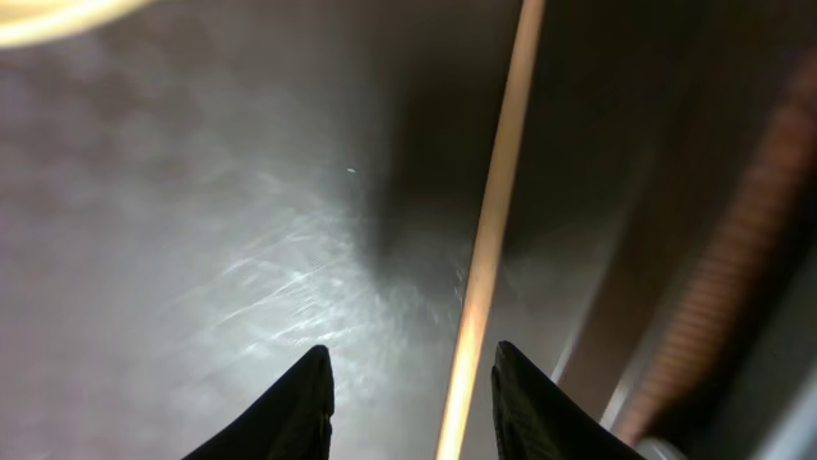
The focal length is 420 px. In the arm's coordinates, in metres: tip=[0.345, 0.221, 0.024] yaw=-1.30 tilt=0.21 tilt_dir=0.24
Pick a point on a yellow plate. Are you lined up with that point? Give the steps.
Yellow plate: at (38, 21)
Where the gripper would land: (404, 319)
Offset right in the picture ≈ -0.090 m
Offset up in the picture ≈ 0.082 m
Picture right, in the arm's axes = (cos(yaw), sin(yaw)) = (cos(-1.30), sin(-1.30)) = (0.267, -0.964)
Picture up, in the arm's axes = (-sin(yaw), cos(yaw)) = (0.964, 0.267)
Move = offset right × picture right + offset up × picture up = -0.090 × (0.267, -0.964) + 0.082 × (0.964, 0.267) = (0.055, 0.109) m
Goal = tip + move = (0.345, 0.221) + (0.055, 0.109) = (0.400, 0.330) m
Length of the move = √(0.055² + 0.109²) = 0.122 m
Lined up (within 0.02 m)? 0.122 ≥ 0.02, so no
